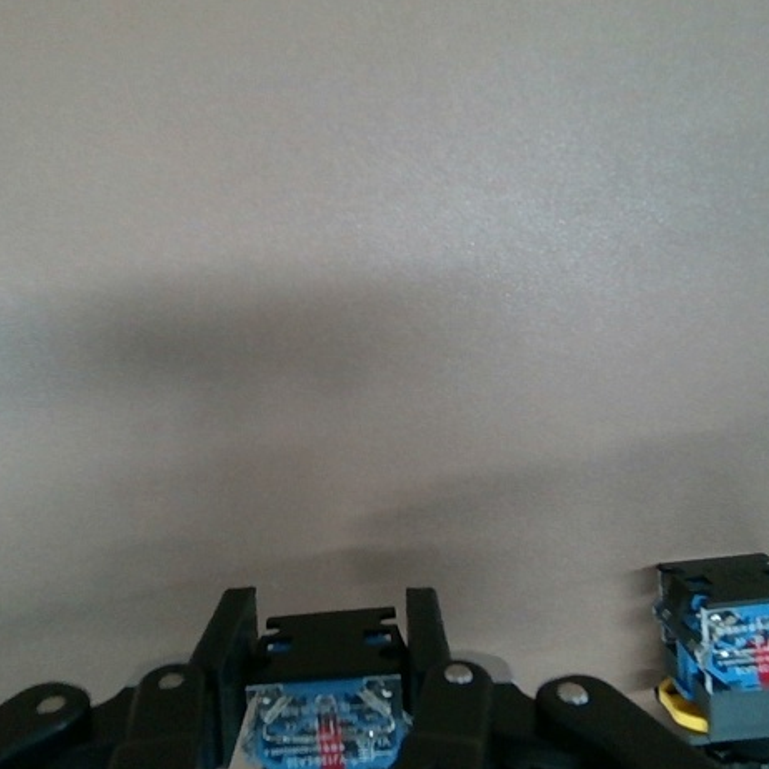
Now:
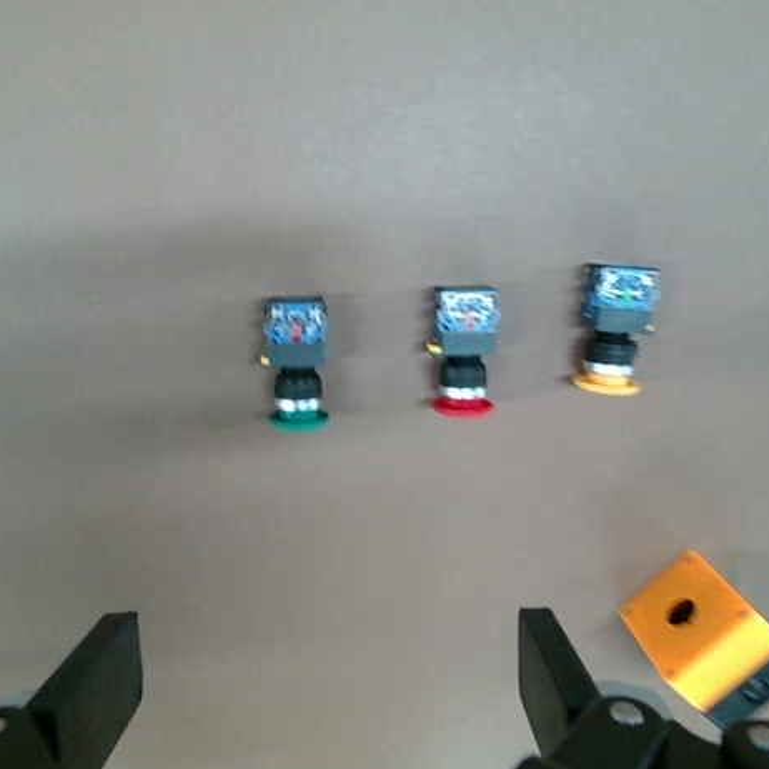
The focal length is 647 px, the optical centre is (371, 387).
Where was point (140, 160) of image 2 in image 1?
[41, 385]
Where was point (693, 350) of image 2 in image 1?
out of view
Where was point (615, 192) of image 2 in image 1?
out of view
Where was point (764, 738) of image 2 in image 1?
on the gripper
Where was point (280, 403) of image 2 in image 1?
out of view
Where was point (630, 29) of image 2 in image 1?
out of view
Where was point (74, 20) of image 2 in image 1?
out of view
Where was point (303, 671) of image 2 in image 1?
out of view
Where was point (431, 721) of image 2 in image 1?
out of view
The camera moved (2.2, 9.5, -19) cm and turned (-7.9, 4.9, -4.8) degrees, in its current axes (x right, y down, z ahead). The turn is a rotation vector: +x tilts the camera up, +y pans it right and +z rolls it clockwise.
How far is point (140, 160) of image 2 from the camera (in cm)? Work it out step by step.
Same point in image 1: (41, 385)
Lens distortion: small
Corrected for the turn = (41, 385) rotated by (7.9, -4.9, 4.8) degrees = (-32, 261)
Disparity in x = -32 - 140 = -172 px
Pixels from centre = -32 - 371 = -403 px
Depth = (focal length * move right - pixels from centre * move ahead) / disparity = (647 * 2.2 - (-403) * (-19)) / (-172) = (1423.4 - 7657) / (-172) = -6233.6 / (-172) = 36.2 cm
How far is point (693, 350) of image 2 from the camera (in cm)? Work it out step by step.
Same point in image 1: out of view, so can't triangulate
Depth by eye: about 41.5 cm
